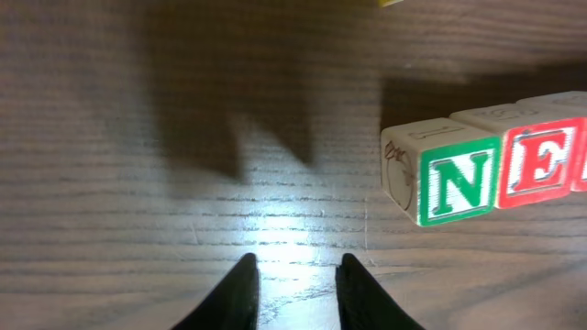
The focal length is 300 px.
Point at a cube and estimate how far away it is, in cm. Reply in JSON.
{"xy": [441, 154], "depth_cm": 9.5}
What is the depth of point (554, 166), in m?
0.10
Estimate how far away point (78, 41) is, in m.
0.09
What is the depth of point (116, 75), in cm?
9.9
